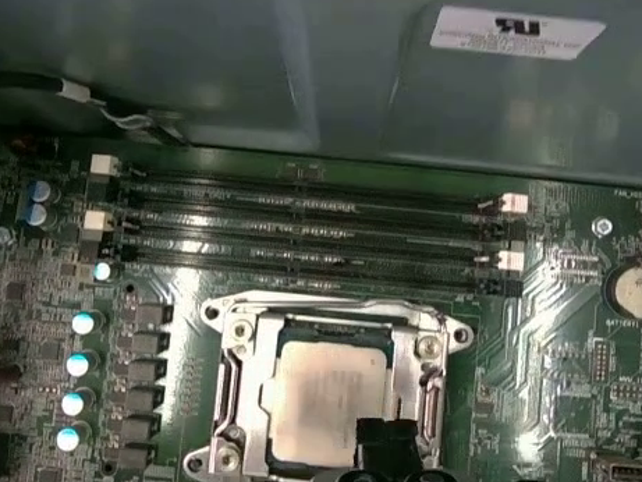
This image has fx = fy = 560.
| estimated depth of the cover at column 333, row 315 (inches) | 8 |
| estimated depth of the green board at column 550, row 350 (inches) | 8 |
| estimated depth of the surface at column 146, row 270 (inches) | 8 |
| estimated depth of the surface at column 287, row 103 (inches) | 7 |
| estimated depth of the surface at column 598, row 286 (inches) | 8 |
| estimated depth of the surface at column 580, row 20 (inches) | 4 |
